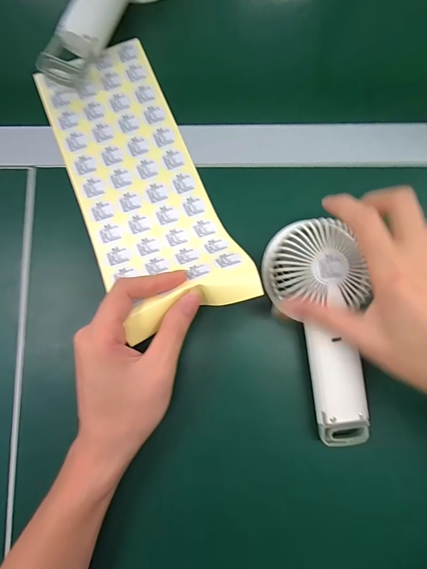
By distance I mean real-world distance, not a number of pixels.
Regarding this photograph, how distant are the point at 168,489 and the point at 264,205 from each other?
0.412m

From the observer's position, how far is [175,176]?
0.308 meters

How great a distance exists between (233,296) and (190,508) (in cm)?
18.5

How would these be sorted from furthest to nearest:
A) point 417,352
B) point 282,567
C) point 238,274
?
point 282,567, point 238,274, point 417,352

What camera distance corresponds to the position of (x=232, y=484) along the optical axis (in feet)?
0.977

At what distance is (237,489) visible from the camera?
298 millimetres

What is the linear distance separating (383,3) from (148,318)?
62.4 cm

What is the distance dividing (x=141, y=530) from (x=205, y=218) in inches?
10.54

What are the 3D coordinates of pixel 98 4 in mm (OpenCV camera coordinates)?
(-106, -259, 302)

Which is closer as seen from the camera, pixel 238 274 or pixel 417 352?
pixel 417 352

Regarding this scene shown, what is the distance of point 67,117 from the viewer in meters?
0.316

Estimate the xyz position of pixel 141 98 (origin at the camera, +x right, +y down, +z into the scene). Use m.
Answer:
(-0.071, -0.182, 0.322)

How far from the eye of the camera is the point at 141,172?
0.309 meters

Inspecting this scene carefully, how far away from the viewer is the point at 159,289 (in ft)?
0.768

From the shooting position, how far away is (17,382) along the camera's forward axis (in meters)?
0.283

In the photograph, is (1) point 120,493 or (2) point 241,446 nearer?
(1) point 120,493

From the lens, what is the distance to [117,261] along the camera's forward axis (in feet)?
0.902

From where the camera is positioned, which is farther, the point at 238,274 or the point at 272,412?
the point at 272,412

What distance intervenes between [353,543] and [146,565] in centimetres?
17.6

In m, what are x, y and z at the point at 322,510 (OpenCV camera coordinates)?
(0.099, 0.205, 0.297)

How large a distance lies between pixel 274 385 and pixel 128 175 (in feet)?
0.815

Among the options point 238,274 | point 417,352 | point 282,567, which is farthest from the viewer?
point 282,567

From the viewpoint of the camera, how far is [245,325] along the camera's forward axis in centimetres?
32.5
